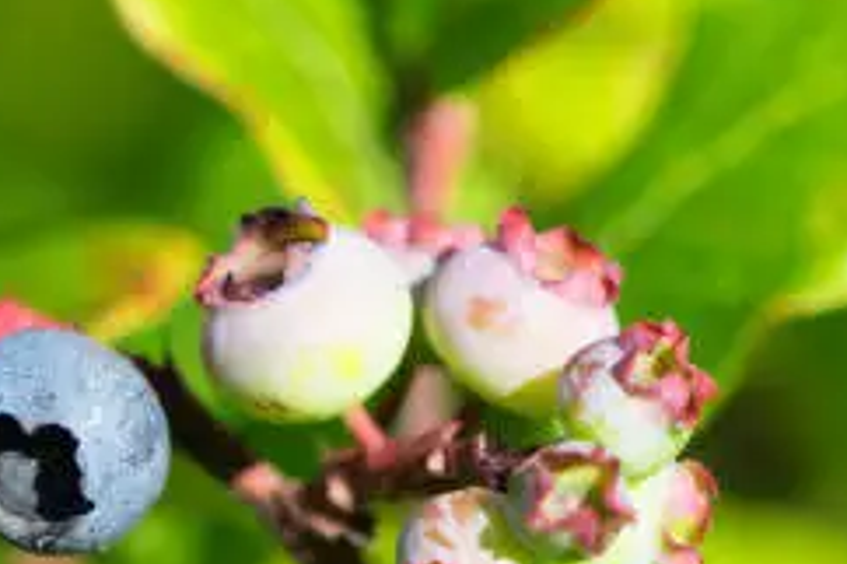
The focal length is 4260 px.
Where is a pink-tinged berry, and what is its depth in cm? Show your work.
Pixel: (302, 317)
Endpoints: (208, 264), (397, 366)
Apparent size = √((397 - 208)² + (366 - 264)²) = 215 px
Real size ≈ 1.0 cm
Distance = focal length · real size / apparent size = 4260 · 1.0 / 215 = 19.8 cm
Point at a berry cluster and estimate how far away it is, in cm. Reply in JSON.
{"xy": [264, 345], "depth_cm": 20.5}
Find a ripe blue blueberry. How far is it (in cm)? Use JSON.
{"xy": [57, 443], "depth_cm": 20.0}
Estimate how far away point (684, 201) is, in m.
0.24
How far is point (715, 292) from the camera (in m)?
0.23
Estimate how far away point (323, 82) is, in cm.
24.5
